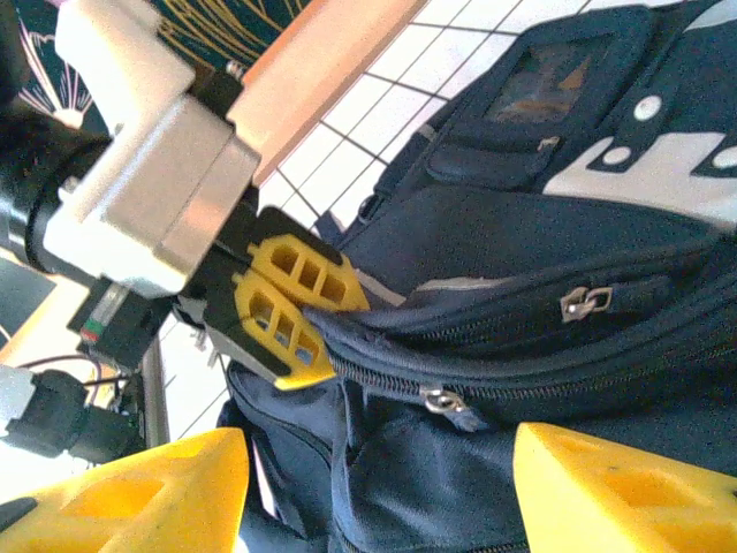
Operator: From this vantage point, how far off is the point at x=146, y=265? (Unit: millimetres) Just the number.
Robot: 135
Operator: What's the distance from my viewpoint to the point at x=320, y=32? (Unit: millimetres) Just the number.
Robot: 712
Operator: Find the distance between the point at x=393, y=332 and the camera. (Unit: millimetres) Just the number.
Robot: 153
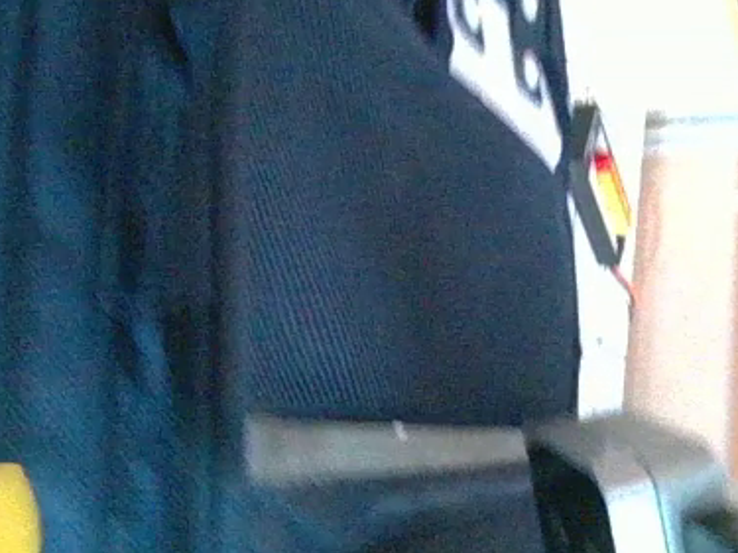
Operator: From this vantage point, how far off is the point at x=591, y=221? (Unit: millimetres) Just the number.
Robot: 643
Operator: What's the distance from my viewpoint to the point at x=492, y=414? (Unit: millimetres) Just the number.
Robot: 258
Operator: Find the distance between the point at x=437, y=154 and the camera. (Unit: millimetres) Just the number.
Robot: 230
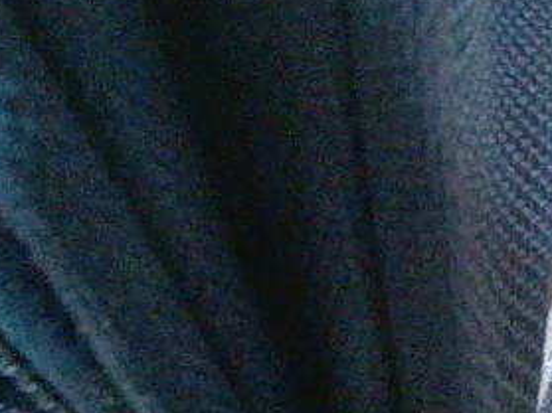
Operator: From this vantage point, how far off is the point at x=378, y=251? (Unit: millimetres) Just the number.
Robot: 55
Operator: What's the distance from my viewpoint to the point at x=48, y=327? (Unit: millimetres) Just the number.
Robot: 51
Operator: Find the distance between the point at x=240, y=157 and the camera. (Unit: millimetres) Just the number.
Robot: 59
